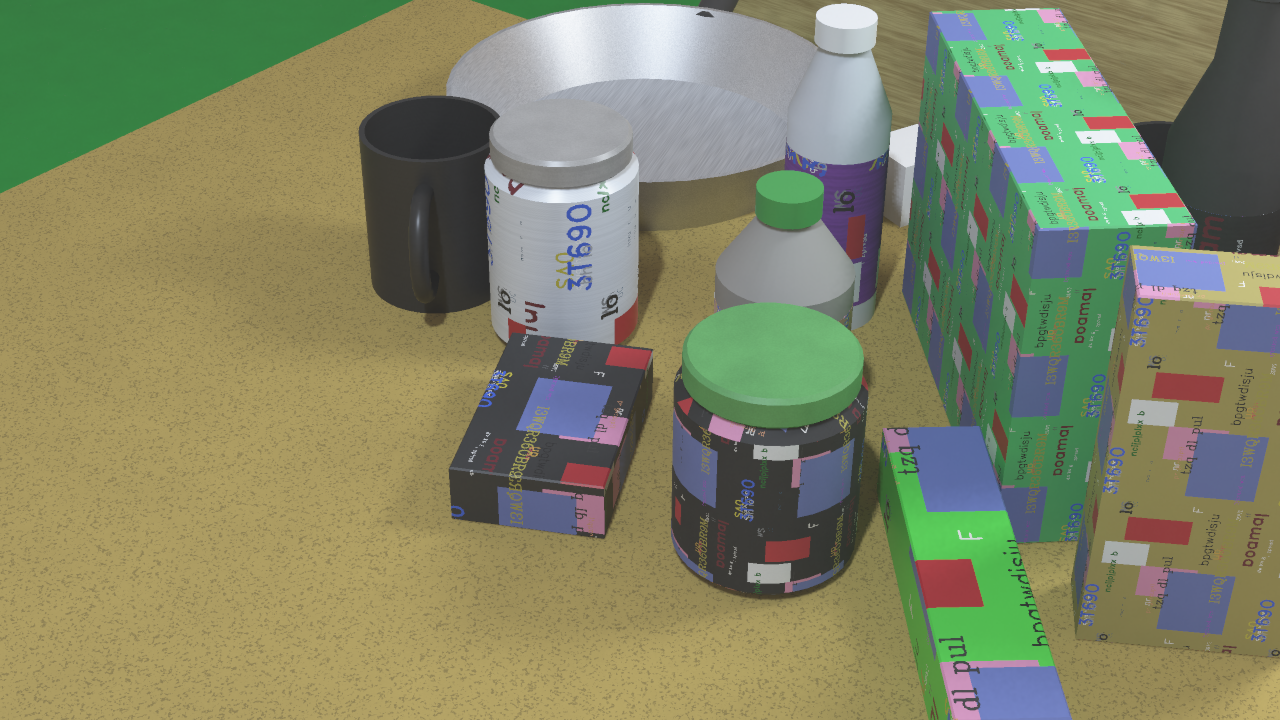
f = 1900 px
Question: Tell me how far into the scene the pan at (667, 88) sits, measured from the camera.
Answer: It's about 122.5 cm away.

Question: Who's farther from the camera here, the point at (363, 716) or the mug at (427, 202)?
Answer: The mug at (427, 202), by depth.

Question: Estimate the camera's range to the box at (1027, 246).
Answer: The camera is 77.9 cm from the box at (1027, 246).

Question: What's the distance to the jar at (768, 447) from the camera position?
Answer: Depth: 77.4 cm.

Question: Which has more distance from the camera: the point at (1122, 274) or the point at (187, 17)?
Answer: That would be the point at (187, 17).

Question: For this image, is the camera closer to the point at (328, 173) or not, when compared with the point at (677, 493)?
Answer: No

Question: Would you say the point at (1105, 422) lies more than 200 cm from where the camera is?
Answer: No

